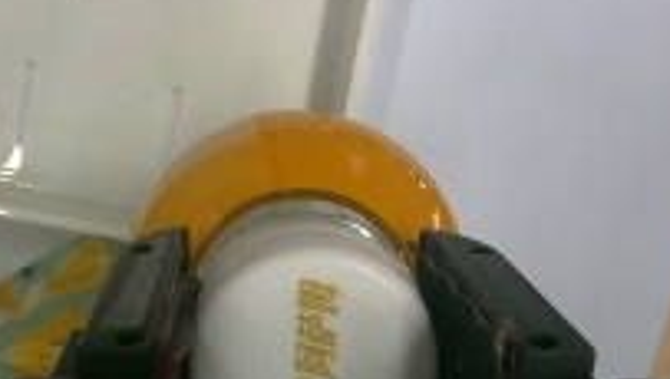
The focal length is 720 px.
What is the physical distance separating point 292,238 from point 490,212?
0.794 feet

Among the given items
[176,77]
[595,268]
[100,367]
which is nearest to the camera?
[100,367]

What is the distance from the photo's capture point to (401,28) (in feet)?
1.015

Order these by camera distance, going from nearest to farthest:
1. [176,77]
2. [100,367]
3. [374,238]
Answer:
[100,367], [374,238], [176,77]

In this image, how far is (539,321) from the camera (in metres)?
0.082

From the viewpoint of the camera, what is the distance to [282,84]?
305 millimetres

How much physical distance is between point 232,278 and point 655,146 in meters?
0.280

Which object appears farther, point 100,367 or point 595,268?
point 595,268

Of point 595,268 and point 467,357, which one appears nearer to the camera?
point 467,357

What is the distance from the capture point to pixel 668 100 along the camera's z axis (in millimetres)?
322

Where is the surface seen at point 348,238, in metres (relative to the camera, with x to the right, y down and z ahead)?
(0.001, 0.006, 0.091)

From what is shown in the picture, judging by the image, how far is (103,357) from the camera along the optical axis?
0.072 meters

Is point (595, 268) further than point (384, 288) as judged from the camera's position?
Yes

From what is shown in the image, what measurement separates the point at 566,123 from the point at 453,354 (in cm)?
24.7

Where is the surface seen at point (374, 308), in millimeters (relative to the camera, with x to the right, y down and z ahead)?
(5, 14, 87)

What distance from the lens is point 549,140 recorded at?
0.319 metres

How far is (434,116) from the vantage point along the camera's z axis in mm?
314

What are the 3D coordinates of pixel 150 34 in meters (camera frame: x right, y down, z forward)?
(-0.077, -0.064, 0.297)

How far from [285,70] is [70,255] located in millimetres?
117

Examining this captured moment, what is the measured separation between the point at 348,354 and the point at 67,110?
0.245 meters

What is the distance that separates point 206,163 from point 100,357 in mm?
61

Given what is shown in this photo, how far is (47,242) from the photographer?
304 mm

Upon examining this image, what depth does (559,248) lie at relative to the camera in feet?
1.066
